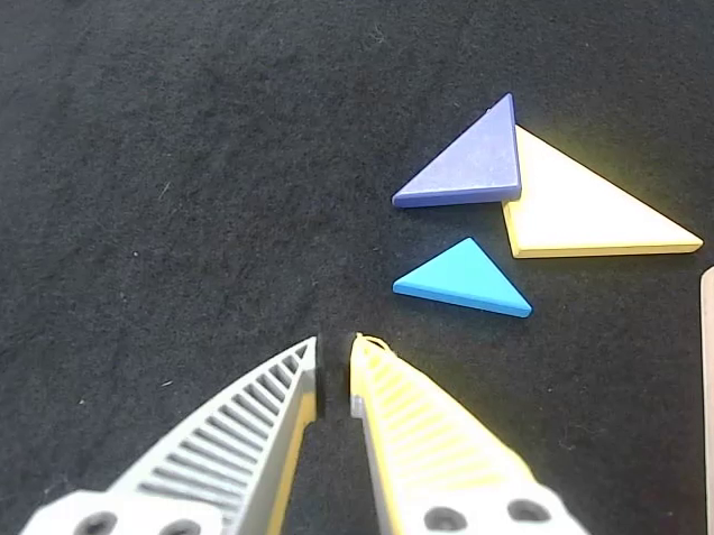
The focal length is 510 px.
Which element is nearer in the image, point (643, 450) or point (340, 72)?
point (643, 450)

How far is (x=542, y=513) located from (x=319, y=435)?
0.332 ft

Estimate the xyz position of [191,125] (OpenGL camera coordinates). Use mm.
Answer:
(-73, 63, -222)

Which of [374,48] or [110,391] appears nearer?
[110,391]

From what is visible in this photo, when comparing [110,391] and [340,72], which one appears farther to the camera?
[340,72]

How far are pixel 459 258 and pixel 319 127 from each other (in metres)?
0.09

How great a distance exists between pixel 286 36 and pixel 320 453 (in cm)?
19.2

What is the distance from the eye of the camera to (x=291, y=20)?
252 mm

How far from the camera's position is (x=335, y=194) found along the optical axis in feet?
0.68

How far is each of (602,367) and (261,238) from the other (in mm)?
131

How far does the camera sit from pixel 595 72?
0.24 m

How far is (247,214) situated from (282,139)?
0.131 feet

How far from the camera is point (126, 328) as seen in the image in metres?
0.18

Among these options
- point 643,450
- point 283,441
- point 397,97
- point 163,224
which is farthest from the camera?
point 397,97

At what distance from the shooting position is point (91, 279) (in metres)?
0.19

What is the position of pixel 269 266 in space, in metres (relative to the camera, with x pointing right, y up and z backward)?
(-0.033, 0.000, -0.193)

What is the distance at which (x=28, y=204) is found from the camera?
8.00 inches

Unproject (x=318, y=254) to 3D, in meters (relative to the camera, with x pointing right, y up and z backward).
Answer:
(-0.015, 0.005, -0.195)

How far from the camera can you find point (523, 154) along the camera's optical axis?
20.6 centimetres

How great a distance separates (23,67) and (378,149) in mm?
173

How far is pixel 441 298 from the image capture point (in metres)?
0.18

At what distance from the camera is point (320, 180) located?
0.21 m

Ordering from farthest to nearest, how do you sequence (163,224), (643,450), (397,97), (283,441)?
(397,97) → (163,224) → (643,450) → (283,441)
